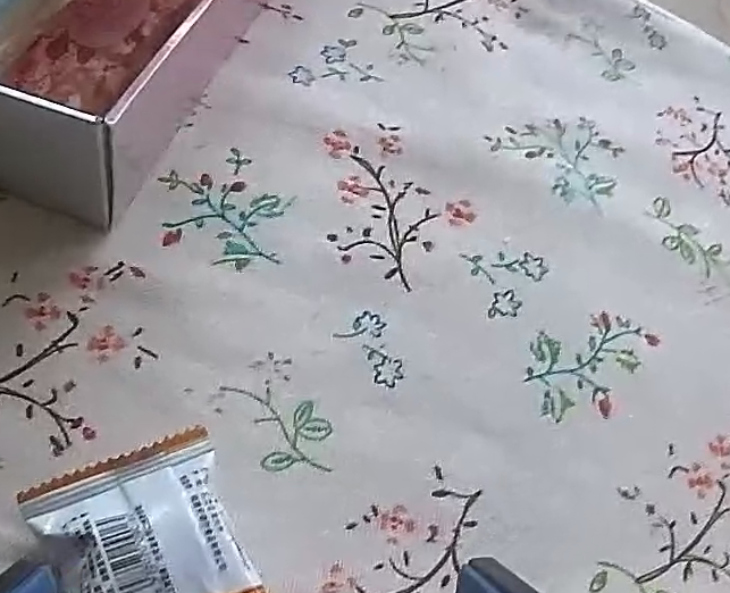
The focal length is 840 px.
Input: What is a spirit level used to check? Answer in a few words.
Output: Whether a surface is level
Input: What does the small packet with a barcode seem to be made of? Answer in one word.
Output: Plastic
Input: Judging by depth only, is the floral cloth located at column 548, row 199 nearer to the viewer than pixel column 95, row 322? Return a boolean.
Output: false
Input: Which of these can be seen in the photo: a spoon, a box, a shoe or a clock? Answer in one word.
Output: Box
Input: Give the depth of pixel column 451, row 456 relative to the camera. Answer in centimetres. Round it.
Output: 23 centimetres
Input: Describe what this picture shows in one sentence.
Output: A pale cloth printed with flowers and leafy sprigs is spread out, with part of an open box at the top left and a small packet with a barcode at the bottom left.
